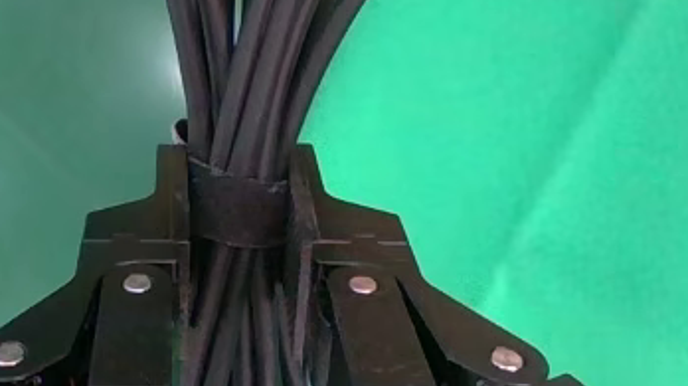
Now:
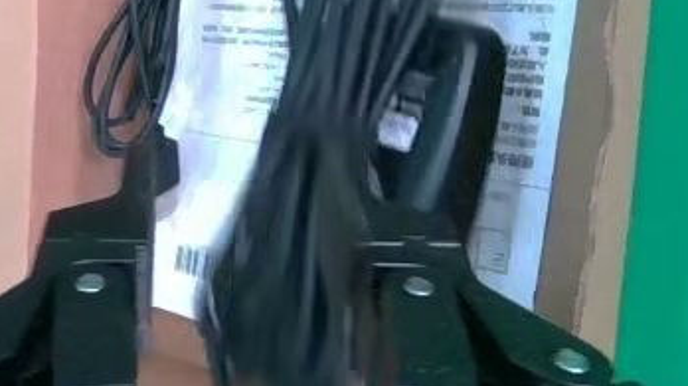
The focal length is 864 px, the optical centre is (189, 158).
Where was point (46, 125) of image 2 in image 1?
out of view
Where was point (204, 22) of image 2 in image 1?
out of view
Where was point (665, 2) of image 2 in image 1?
out of view
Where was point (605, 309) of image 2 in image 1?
out of view
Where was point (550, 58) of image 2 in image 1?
out of view
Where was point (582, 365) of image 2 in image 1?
on the gripper
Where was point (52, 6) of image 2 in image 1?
out of view
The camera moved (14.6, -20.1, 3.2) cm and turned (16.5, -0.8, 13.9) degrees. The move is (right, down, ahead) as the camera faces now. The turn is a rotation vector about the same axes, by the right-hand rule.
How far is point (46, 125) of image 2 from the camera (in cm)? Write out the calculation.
Match in image 1: out of view, so can't triangulate
Estimated depth ~ 29.1 cm
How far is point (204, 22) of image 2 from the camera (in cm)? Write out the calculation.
Match in image 1: out of view, so can't triangulate
Estimated depth ~ 29.2 cm
